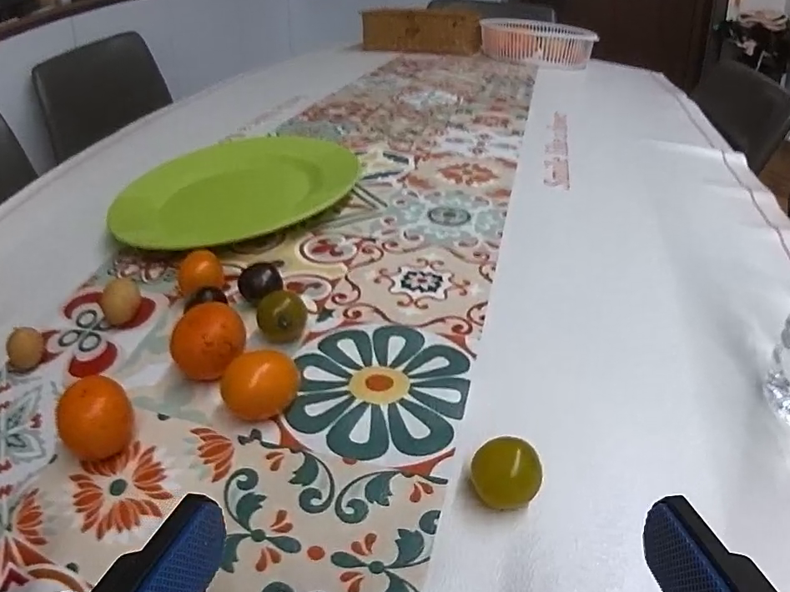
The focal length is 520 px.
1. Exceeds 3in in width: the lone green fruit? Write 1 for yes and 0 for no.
0
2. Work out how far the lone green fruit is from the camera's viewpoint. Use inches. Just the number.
7.6
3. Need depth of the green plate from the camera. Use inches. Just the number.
16.2
